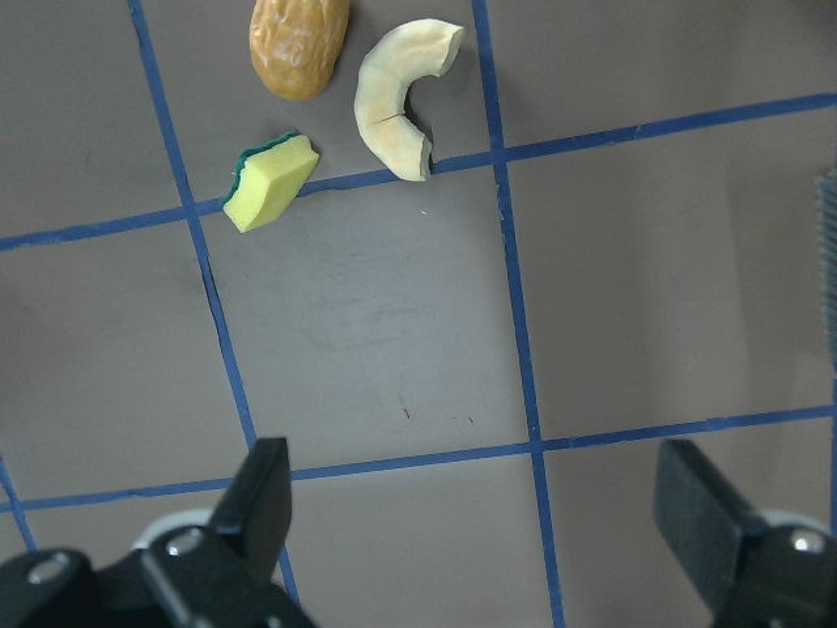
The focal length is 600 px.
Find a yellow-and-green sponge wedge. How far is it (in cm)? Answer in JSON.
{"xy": [271, 170], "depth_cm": 40.6}
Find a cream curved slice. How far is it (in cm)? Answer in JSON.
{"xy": [420, 49], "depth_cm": 39.4}
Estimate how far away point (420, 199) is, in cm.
45.2
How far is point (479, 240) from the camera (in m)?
0.455
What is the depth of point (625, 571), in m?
0.499
